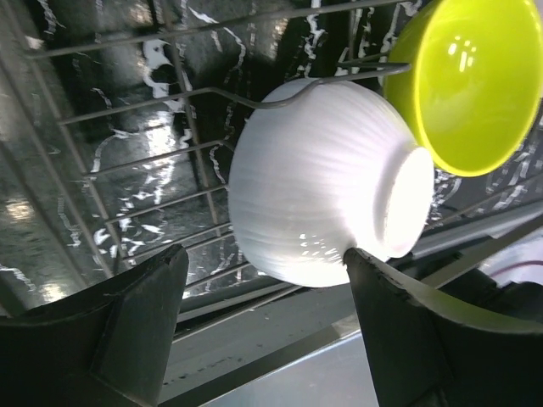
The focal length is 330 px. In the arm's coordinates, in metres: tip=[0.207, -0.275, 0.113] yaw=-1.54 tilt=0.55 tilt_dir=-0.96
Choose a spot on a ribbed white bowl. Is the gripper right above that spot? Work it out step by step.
Ribbed white bowl: at (322, 195)
Spot straight below the gripper: (265, 246)
Error right in the picture ≈ 0.022 m
Error up in the picture ≈ 0.026 m
Picture right, in the arm's axes = (cos(yaw), sin(yaw)) = (cos(-1.54), sin(-1.54)) = (0.031, -1.000)
Picture up, in the arm's axes = (-sin(yaw), cos(yaw)) = (1.000, 0.031)
Move = error right × picture right + error up × picture up = 0.022 × (0.031, -1.000) + 0.026 × (1.000, 0.031) = (0.027, -0.021) m
Target = tip + move = (0.207, -0.275) + (0.027, -0.021) = (0.234, -0.296) m
Distance to move = √(0.027² + (-0.021)²) = 0.034 m
Lined up (within 0.02 m)? 0.034 ≥ 0.02, so no
